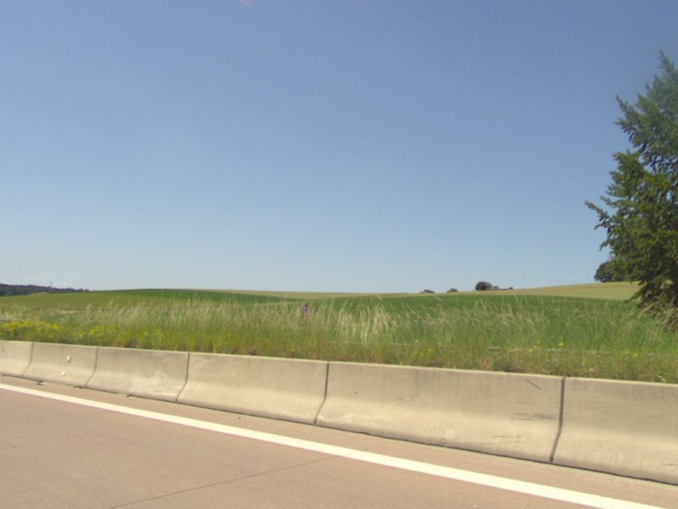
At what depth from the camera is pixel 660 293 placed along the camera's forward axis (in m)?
39.5

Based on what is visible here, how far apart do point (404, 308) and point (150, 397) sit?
17.7 feet

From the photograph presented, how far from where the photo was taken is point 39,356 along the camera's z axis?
16.1m

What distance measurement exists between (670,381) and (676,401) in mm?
458

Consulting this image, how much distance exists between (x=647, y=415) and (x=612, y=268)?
3584 centimetres

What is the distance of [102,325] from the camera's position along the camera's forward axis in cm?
1596

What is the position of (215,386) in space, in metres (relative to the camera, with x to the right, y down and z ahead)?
(-1.91, 2.03, 10.73)

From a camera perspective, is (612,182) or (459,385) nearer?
(459,385)

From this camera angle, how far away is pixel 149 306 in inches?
562

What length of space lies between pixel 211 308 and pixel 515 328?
640 cm

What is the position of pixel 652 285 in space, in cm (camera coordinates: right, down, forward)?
(1958, 181, 4021)

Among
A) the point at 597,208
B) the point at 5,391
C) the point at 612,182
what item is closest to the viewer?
the point at 5,391

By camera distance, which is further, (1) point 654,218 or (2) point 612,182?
(2) point 612,182

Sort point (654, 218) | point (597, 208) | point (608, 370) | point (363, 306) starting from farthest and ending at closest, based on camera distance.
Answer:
point (597, 208) > point (654, 218) > point (363, 306) > point (608, 370)

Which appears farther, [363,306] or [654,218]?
[654,218]

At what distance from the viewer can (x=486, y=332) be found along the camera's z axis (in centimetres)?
767

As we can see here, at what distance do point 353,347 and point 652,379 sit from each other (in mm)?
4379

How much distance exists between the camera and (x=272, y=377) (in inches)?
384

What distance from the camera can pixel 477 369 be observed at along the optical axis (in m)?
7.55

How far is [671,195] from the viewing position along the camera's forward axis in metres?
35.4

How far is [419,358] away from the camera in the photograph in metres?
8.09

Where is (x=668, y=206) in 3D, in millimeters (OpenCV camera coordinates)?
(19482, -2751, 38298)

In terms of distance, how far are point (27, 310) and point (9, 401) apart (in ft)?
29.3
